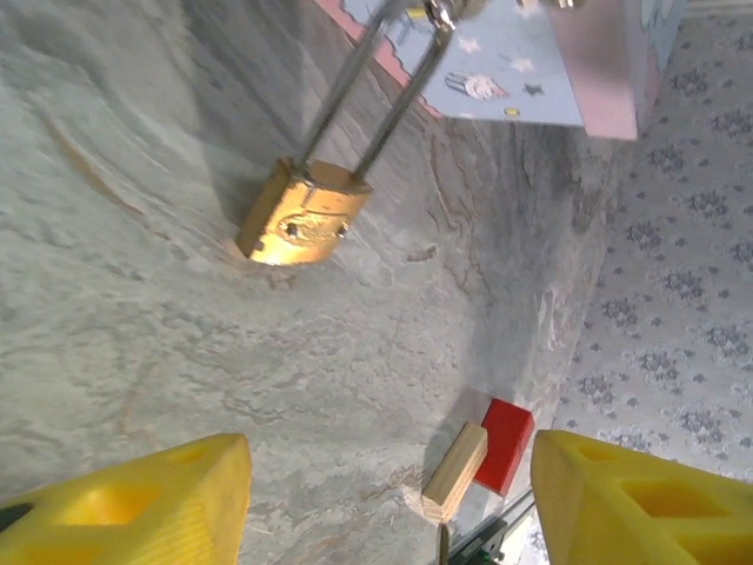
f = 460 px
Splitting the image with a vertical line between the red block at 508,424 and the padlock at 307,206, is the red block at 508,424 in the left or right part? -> right
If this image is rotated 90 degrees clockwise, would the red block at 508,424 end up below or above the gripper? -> below
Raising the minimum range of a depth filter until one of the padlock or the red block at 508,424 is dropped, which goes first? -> the padlock
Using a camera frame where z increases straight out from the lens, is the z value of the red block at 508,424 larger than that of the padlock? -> yes
